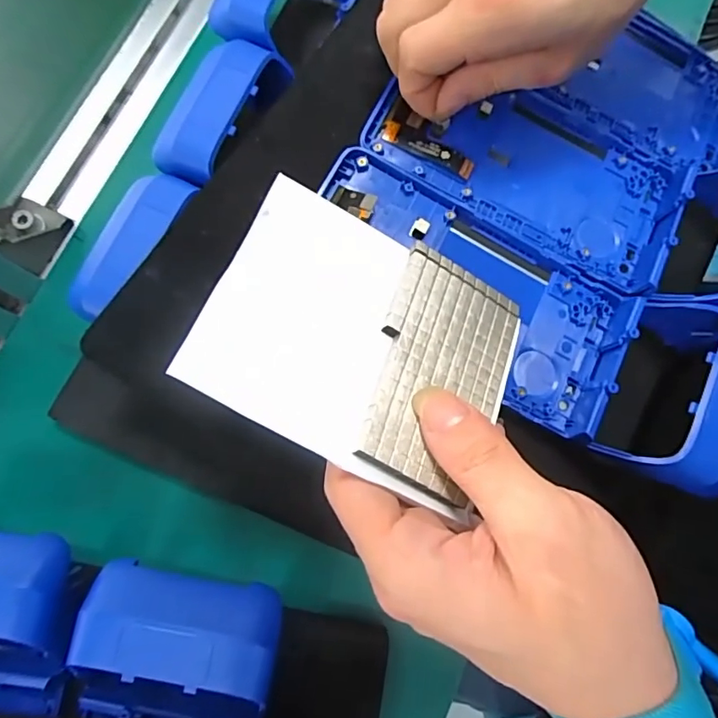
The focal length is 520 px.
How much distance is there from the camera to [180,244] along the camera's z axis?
0.232 meters

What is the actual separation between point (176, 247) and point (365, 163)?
0.326 ft

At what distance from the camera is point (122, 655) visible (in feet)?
0.660

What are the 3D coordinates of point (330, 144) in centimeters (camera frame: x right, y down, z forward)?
(-1.5, -11.0, 26.5)

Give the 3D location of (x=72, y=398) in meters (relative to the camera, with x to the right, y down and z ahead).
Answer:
(-0.149, 0.020, 0.269)

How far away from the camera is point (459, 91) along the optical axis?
9.76 inches

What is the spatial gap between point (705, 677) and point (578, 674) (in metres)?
0.071

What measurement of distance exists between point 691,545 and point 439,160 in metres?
0.221

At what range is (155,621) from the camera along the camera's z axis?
0.203 meters

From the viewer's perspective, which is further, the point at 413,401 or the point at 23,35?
the point at 23,35

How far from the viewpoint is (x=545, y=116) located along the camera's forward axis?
28.6 centimetres

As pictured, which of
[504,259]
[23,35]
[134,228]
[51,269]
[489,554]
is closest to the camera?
[489,554]

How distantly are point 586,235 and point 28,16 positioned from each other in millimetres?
445

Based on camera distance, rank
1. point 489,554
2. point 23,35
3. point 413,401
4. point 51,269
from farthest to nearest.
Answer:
1. point 23,35
2. point 51,269
3. point 413,401
4. point 489,554

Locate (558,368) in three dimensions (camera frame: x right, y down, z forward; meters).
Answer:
(0.099, 0.005, 0.255)

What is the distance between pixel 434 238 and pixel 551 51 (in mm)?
94

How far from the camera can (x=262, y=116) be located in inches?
10.32

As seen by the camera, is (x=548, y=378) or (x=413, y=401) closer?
(x=413, y=401)

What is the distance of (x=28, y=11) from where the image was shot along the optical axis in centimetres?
39.9

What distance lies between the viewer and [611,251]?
0.893ft

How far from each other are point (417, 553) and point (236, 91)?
0.231 metres

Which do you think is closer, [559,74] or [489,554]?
[489,554]

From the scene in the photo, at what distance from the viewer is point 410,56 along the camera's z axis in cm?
23.0
